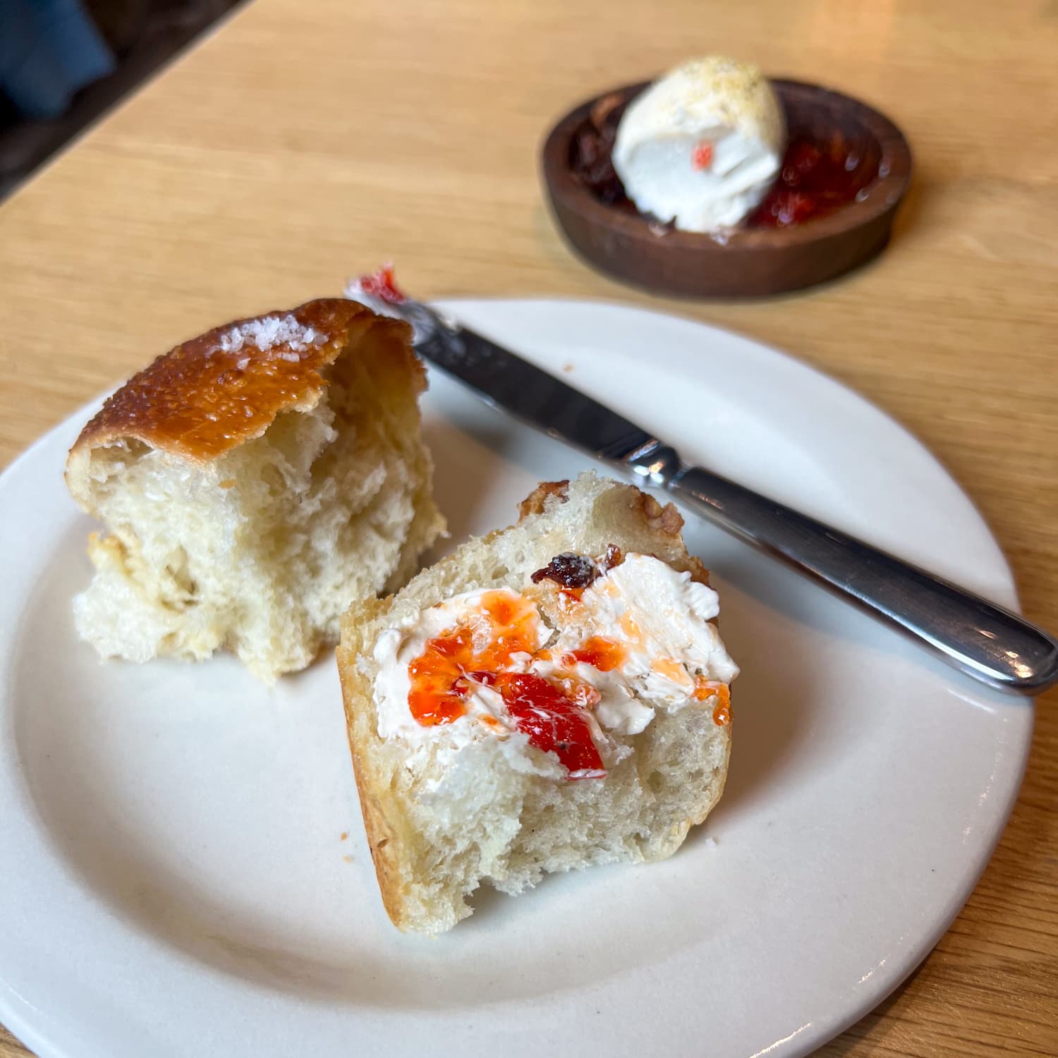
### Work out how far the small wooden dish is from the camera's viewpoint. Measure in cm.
Estimated at 33.6 centimeters.

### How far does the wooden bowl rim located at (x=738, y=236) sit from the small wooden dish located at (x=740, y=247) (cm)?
It comes to 0.3 centimeters.

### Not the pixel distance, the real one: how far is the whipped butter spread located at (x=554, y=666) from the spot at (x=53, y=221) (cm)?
My estimate is 23.1 centimeters.

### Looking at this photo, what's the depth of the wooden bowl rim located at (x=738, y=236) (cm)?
Close to 33.8 centimeters.

